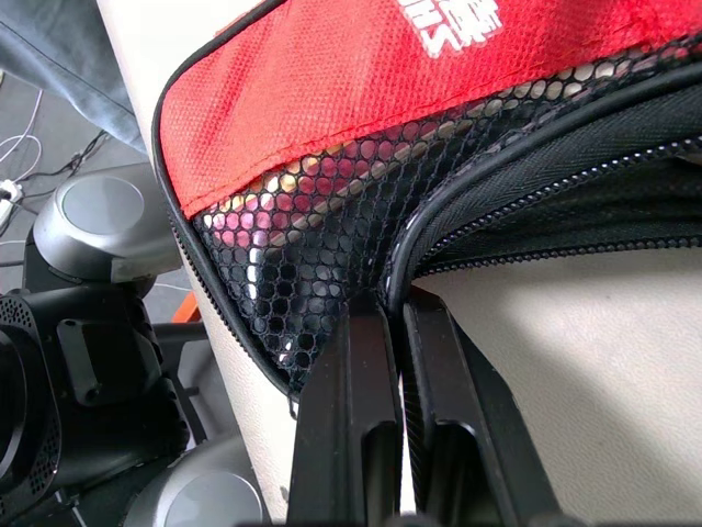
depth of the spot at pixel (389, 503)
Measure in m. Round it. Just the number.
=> 0.07
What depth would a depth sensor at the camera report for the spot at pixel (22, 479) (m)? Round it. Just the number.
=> 0.22
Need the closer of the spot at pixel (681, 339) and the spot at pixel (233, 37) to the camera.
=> spot at pixel (681, 339)
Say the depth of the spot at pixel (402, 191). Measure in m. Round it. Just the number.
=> 0.09
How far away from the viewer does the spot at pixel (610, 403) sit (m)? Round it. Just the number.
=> 0.09
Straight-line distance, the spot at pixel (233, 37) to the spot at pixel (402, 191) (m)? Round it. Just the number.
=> 0.07
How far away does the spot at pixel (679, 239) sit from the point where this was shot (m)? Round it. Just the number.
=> 0.09
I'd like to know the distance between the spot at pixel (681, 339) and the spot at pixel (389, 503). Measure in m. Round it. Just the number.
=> 0.07
